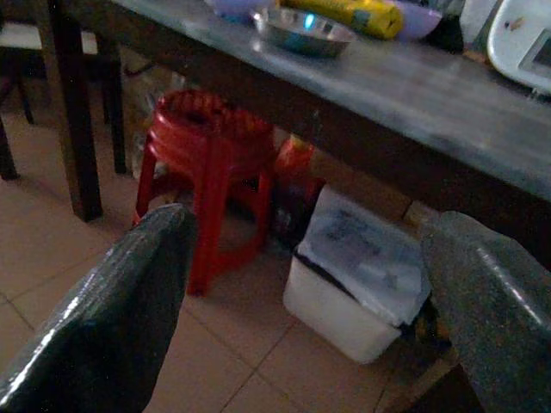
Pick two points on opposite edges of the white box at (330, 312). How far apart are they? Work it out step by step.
Actual size ≈ 28.8 cm
Edge pixels: (287, 282), (383, 350)
Size in the image = √((383 - 287)² + (350 - 282)²) = 118 px
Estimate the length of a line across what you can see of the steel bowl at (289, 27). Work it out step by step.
Actual size ≈ 13.6 cm
Edge pixels: (253, 18), (348, 44)
Size in the image = √((348 - 253)² + (44 - 18)²) = 98 px
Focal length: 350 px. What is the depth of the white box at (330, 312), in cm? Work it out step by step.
Depth = focal length × actual size / size in the image = 350 × 28.8 / 118 = 85.4 cm
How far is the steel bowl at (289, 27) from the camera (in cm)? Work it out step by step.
Depth = focal length × actual size / size in the image = 350 × 13.6 / 98 = 48.6 cm
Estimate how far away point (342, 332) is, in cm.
89.1
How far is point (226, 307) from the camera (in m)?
0.962
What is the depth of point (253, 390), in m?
0.823
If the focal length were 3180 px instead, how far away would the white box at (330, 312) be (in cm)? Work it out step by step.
Depth = focal length × actual size / size in the image = 3180 × 28.8 / 118 = 776.1 cm
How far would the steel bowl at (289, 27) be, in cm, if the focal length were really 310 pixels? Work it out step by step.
Depth = focal length × actual size / size in the image = 310 × 13.6 / 98 = 43.0 cm
